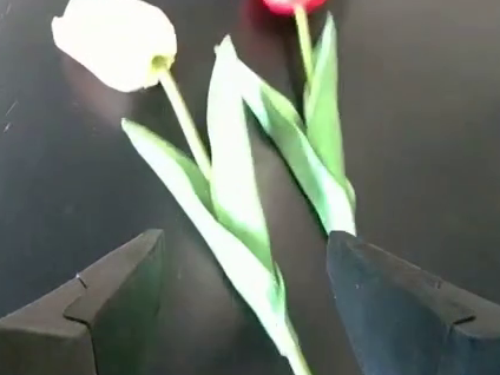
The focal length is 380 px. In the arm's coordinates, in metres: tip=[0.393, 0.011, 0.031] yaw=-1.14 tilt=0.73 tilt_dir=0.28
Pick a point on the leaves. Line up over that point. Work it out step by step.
Leaves: pixel (237, 192)
Where the gripper would land: (236, 264)
Error right in the picture ≈ -0.001 m
Error up in the picture ≈ 0.025 m
Picture right, in the arm's axes = (cos(yaw), sin(yaw)) = (cos(-1.14), sin(-1.14)) = (0.418, -0.909)
Picture up, in the arm's axes = (-sin(yaw), cos(yaw)) = (0.909, 0.418)
Move = error right × picture right + error up × picture up = -0.001 × (0.418, -0.909) + 0.025 × (0.909, 0.418) = (0.022, 0.011) m
Goal = tip + move = (0.393, 0.011) + (0.022, 0.011) = (0.415, 0.022) m
Length of the move = √(0.022² + 0.011²) = 0.025 m
Lined up before the move (within 0.02 m)? 0.025 ≥ 0.02, so no
